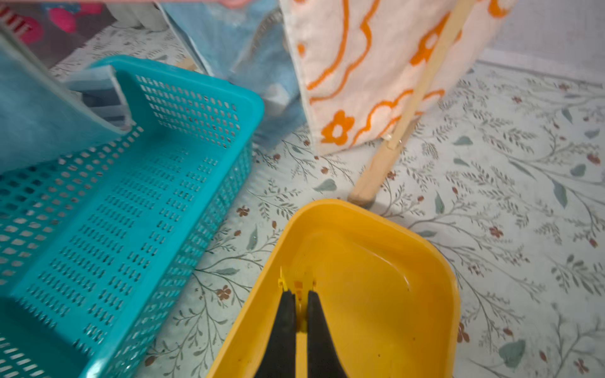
> depth of the yellow oval tray near (x=360, y=213)
[cm]
Around 21.6 centimetres.
> Guess how far the spot at (x=70, y=169) is from the lens. [cm]
Maybe 28.1 centimetres.
> I want the depth gap: how far behind the spot at (x=421, y=234) is the spot at (x=440, y=154), in cm?
5.1 centimetres farther.
> Depth-wise, which is further back, the spot at (x=73, y=249) or the spot at (x=194, y=344)?
The spot at (x=73, y=249) is further.
